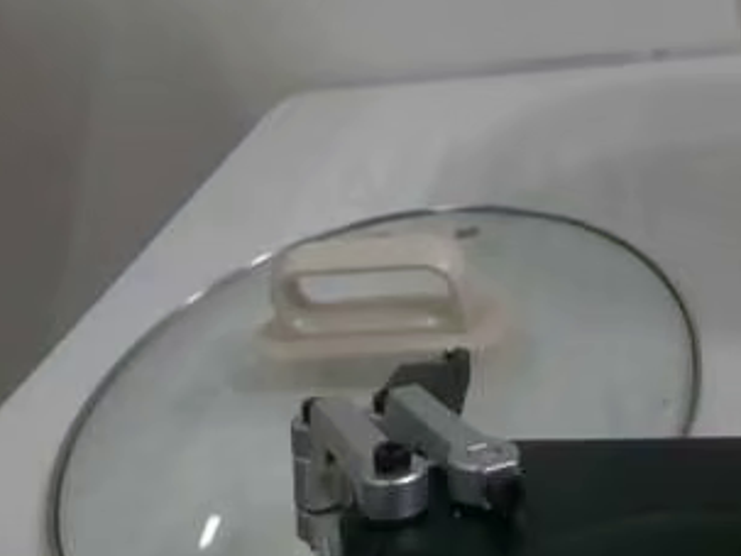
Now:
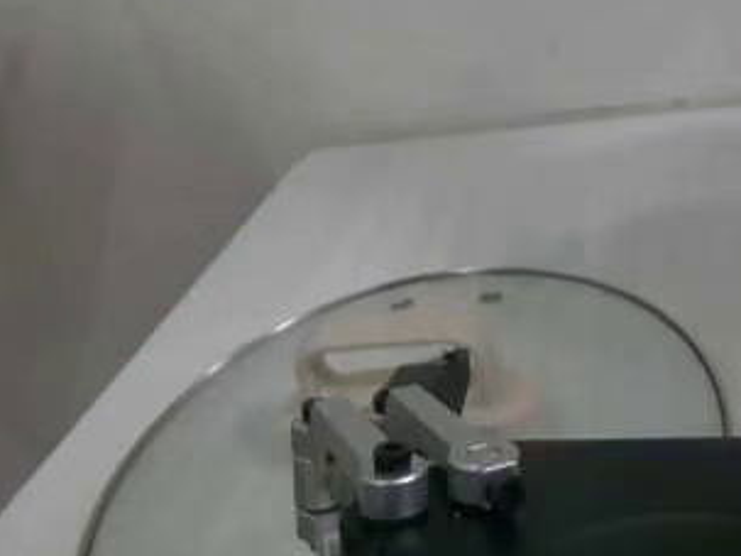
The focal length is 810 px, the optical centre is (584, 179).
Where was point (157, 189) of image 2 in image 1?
[131, 131]
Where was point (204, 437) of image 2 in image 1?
[178, 365]
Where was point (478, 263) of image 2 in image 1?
[455, 201]
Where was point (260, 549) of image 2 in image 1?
[233, 474]
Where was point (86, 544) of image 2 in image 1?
[60, 465]
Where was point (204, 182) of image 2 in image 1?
[179, 124]
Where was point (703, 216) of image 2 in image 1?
[680, 160]
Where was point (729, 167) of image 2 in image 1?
[708, 113]
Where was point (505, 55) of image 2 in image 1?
out of view
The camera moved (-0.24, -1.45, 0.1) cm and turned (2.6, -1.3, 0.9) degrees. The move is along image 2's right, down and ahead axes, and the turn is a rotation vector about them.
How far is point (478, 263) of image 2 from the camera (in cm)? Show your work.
Match in image 1: (455, 201)
Lens distortion: small
Without the rotation = (455, 201) rotated by (-2.6, 1.3, -0.9) degrees = (474, 240)
Disparity in y = 240 − 263 = -23 px
Pixels from centre = 240 − 179 = 61 px
Depth = (focal length × move down − pixels from centre × move ahead) ÷ disparity = (810 × (-1.45) − 61 × 0.1) ÷ (-23) = (-1174.5 − 6.1) ÷ (-23) = -1180.6 ÷ (-23) = 51.3 cm
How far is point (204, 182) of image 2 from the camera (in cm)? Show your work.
Match in image 1: (179, 124)
Lens distortion: small
Without the rotation = (179, 124) rotated by (-2.6, 1.3, -0.9) degrees = (202, 167)
Disparity in y = 167 − 182 = -15 px
Pixels from centre = 167 − 179 = -12 px
Depth = (focal length × move down − pixels from centre × move ahead) ÷ disparity = (810 × (-1.45) − (-12) × 0.1) ÷ (-15) = (-1174.5 − (-1.2)) ÷ (-15) = -1173.3 ÷ (-15) = 78.2 cm
